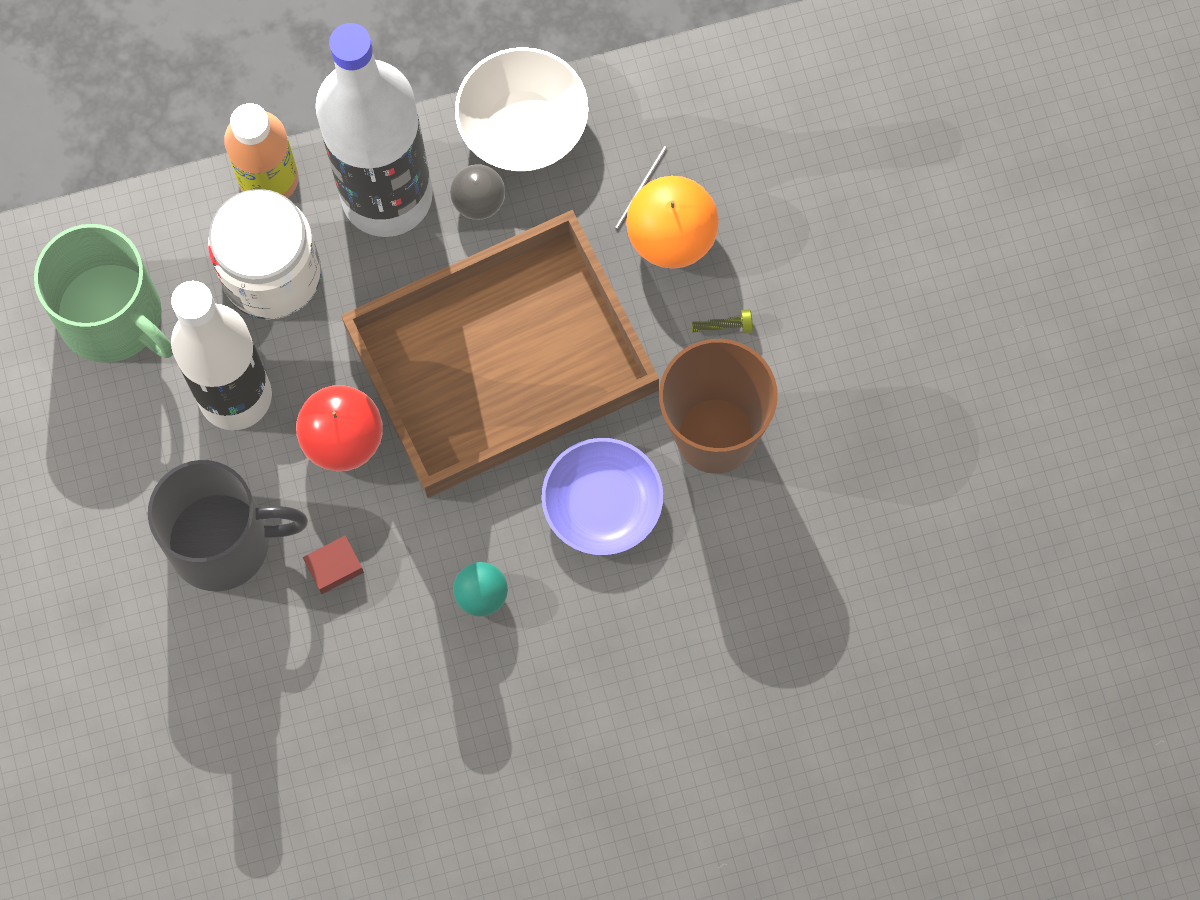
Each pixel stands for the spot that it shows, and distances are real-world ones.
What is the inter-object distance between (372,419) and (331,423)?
0.034 meters

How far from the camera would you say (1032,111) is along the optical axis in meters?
2.457

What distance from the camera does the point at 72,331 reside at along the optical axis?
234.2 centimetres

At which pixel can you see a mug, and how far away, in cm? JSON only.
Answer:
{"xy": [214, 525], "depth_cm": 236.5}

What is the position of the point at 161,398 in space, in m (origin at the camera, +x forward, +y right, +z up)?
(2.400, -0.355, 0.042)

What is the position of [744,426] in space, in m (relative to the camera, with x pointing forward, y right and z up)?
(2.380, 0.116, 0.019)

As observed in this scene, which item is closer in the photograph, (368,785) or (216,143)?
(368,785)

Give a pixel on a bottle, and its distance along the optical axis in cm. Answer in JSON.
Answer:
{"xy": [373, 138], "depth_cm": 224.9}

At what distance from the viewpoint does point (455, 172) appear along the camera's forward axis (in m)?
2.451

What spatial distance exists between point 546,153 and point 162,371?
14.25 inches

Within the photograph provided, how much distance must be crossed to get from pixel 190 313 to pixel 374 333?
0.858 feet

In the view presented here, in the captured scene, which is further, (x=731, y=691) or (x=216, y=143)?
(x=216, y=143)

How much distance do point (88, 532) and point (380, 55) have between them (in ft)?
4.002

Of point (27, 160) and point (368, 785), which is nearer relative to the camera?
point (368, 785)

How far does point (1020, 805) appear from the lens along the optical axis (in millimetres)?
2292

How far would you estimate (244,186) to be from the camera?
2419mm

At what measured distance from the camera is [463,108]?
2.440 metres

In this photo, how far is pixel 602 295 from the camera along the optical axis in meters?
2.410

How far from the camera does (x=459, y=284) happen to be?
2.420 meters
